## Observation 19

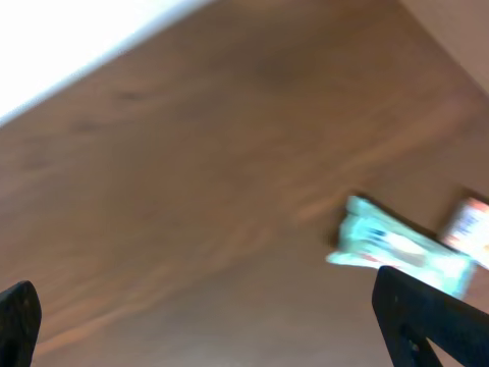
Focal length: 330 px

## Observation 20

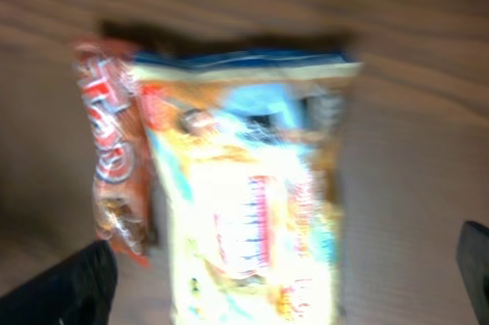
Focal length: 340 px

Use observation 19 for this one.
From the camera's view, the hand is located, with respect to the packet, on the left.
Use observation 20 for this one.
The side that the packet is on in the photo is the left.
